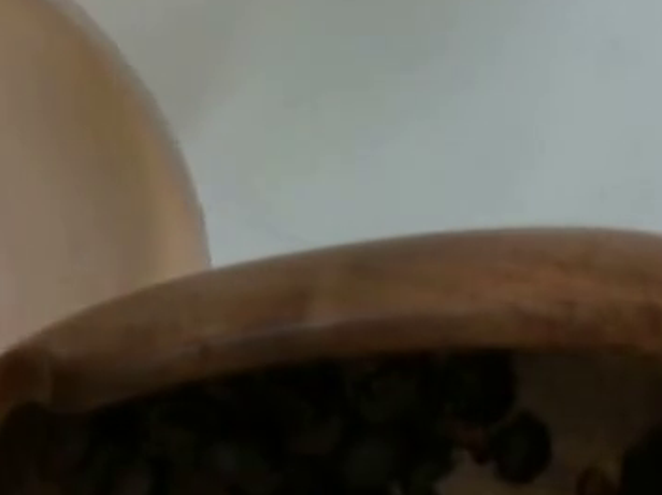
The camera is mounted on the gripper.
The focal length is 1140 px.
Looking through the camera, the point at [36, 187] is about 12.6 inches away.
In camera coordinates, the point at [146, 96] has a depth of 12.9 inches.
The real-world distance between the point at [146, 96] and the point at [503, 208] is approximately 4.6 inches.
The point at [629, 77] lies at roughly 14.5 inches from the camera.
The point at [503, 208] appears at a camera distance of 14.2 inches.
The z-distance from the camera to the point at [62, 277] is 12.6 inches.
From where the picture was taken, the point at [129, 148] is about 12.8 inches away.
